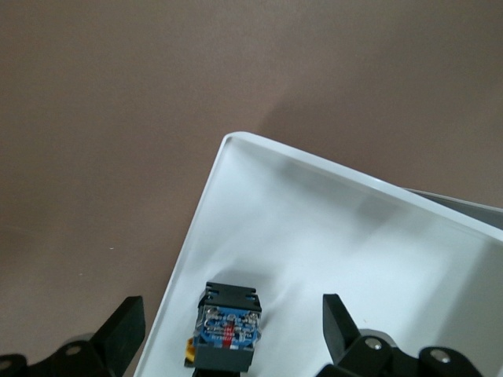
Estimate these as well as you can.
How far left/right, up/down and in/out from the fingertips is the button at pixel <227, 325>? Left by 0.3 centimeters / down by 1.6 centimeters / forward by 0.2 centimeters
